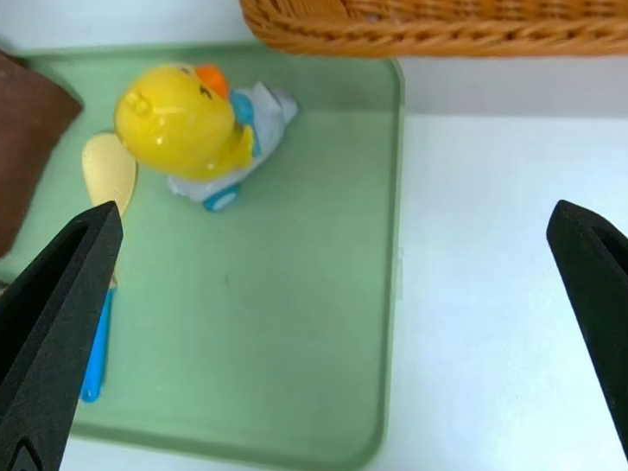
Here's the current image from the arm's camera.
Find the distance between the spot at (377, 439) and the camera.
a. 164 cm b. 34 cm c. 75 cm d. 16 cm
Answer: b.
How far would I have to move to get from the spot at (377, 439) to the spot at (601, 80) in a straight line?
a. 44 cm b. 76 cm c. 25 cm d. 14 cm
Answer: c.
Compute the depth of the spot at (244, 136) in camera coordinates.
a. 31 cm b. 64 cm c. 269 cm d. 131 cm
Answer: a.
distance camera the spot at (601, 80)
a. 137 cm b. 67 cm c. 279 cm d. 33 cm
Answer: d.
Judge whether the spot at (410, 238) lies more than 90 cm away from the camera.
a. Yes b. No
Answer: b.
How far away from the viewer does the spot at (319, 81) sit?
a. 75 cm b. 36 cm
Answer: b.
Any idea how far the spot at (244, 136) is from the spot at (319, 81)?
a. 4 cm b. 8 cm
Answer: b.
